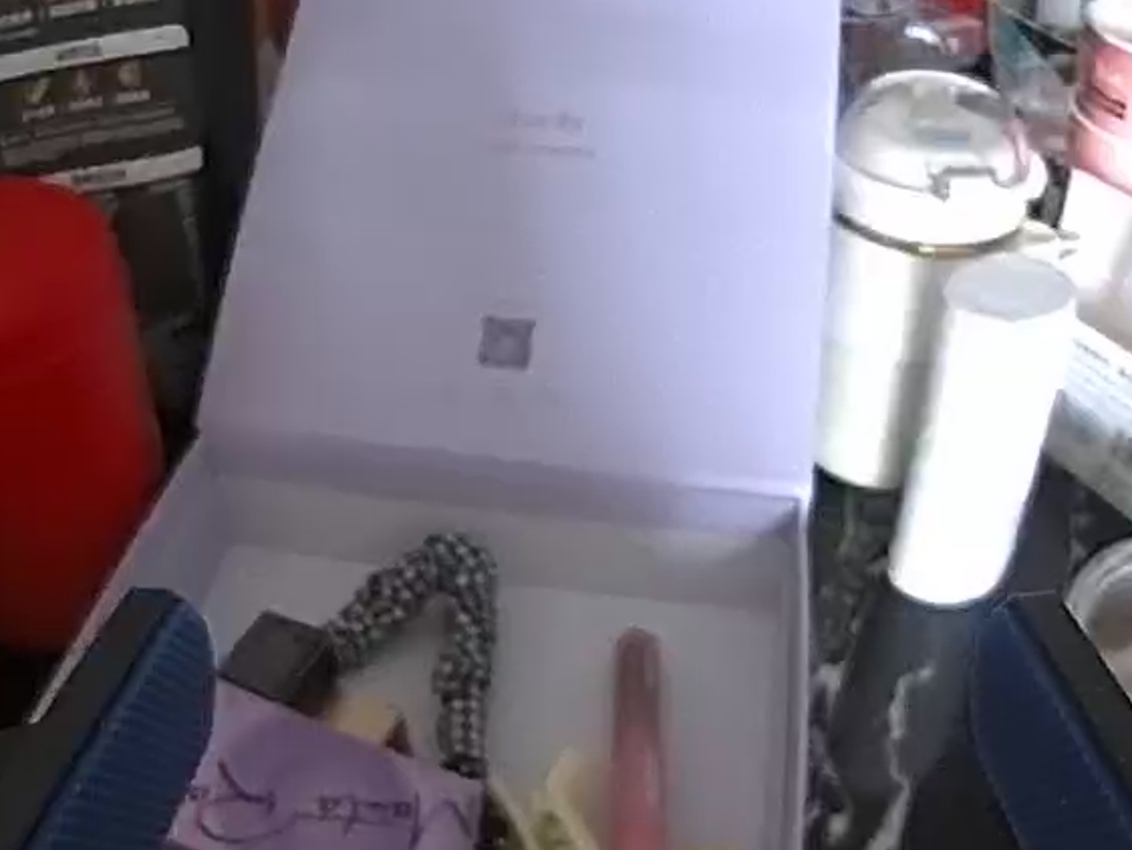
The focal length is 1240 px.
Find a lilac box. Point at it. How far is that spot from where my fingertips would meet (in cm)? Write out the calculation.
Where the fingertips would meet: at (603, 611), depth: about 12.9 cm
Lilac box: at (524, 289), depth: about 44.7 cm
Forward = object depth - fingertip depth = 44.7 - 12.9 = 31.8 cm
Right of the fingertips: about -2.6 cm
Down from the fingertips: about -3.0 cm
Total distance = sqrt(forward^2 + right^2 + down^2) = sqrt(31.8^2 + (-2.6)^2 + (-3.0)^2) = 32.0 cm
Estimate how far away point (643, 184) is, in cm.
45.8
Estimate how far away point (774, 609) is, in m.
0.439
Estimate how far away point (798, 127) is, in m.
0.461
